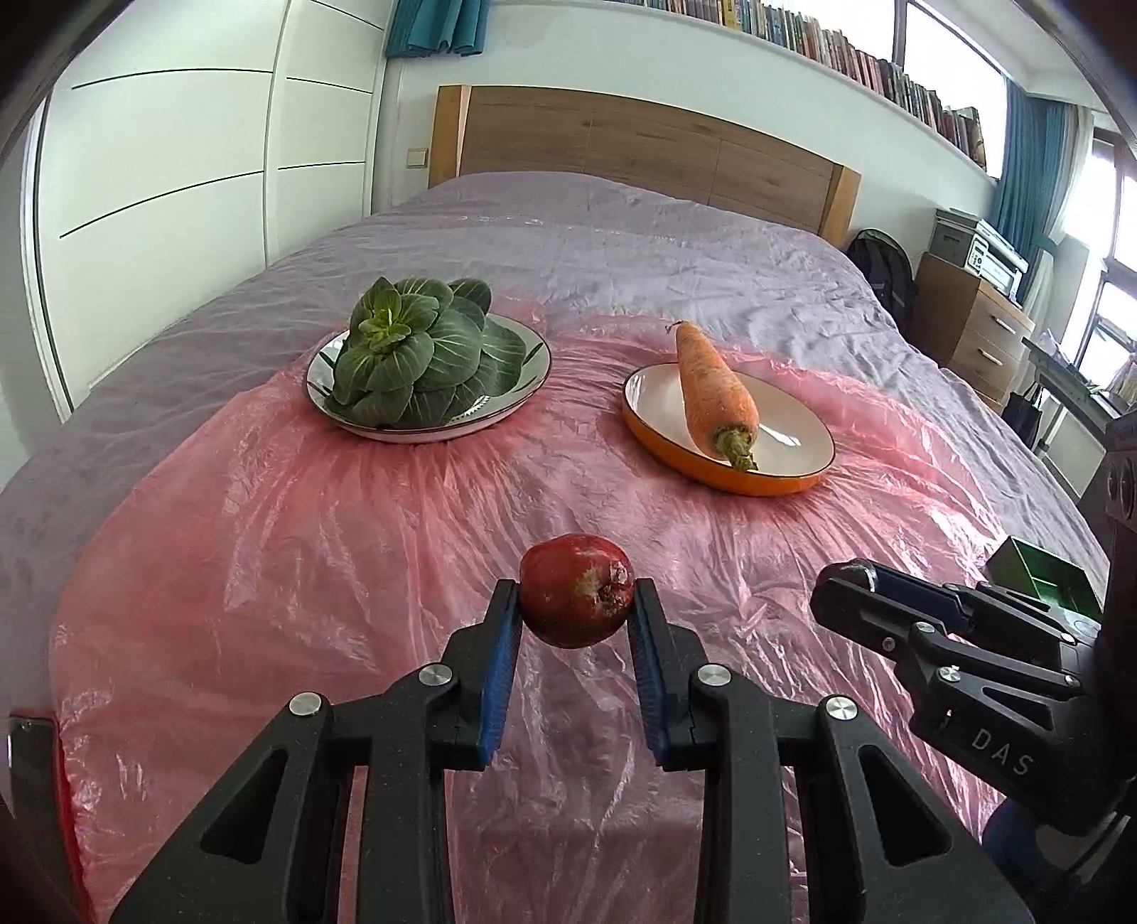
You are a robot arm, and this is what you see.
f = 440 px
Q1. Leaving out the nearer of the red fruit near (578,578) and the carrot to the camera, is the carrot the one left?
A1. yes

Q2. Would it be wrong to say the part of the orange dish near (791,450) is in the left half of the picture?
A2. yes

